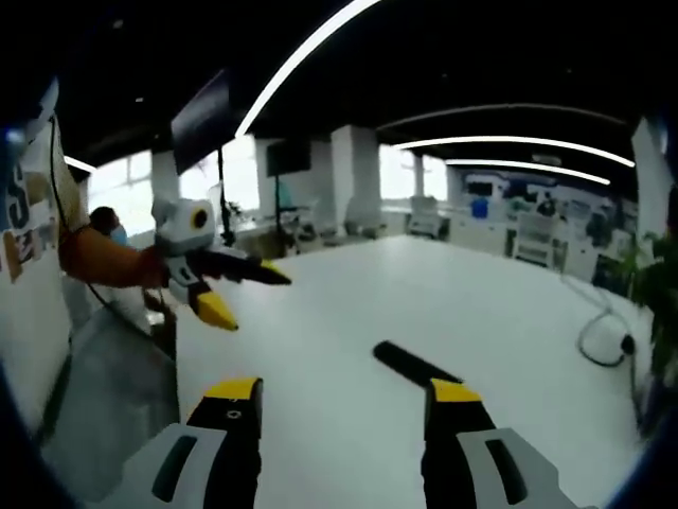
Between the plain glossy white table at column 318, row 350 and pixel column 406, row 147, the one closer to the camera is the plain glossy white table at column 318, row 350.
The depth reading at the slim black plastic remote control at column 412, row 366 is 294 millimetres.
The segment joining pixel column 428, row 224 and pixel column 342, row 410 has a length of 3076 millimetres.
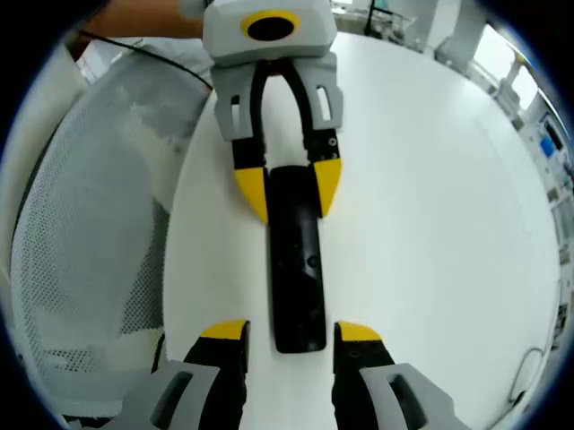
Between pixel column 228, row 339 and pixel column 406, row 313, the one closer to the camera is pixel column 228, row 339.
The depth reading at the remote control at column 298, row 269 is 131 millimetres.
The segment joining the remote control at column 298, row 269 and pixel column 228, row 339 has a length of 69 millimetres.
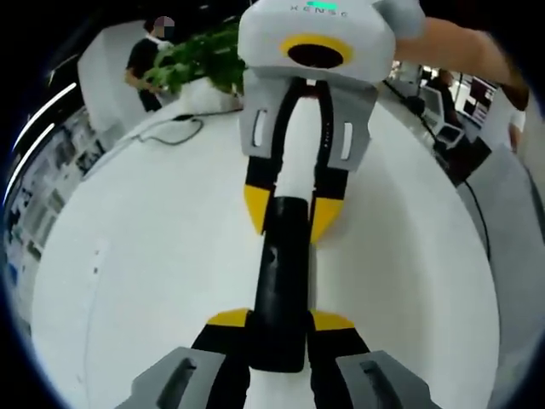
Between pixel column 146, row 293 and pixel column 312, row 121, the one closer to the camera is pixel column 146, row 293.
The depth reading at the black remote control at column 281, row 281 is 119 millimetres.
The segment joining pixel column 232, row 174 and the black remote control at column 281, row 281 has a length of 188 millimetres.
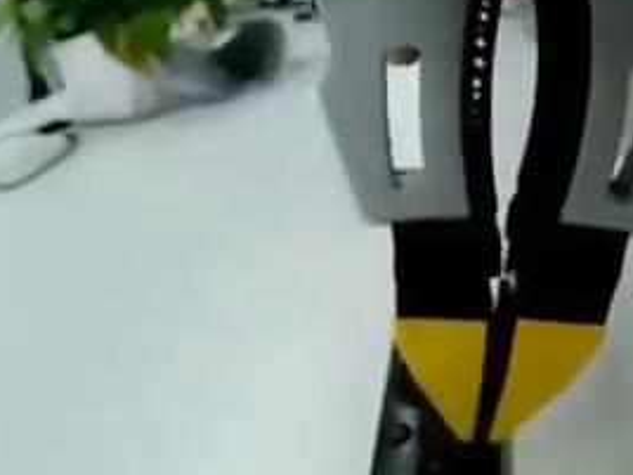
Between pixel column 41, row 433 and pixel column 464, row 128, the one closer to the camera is pixel column 464, row 128.
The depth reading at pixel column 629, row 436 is 131 millimetres.
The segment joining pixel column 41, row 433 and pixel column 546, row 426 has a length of 198 millimetres.
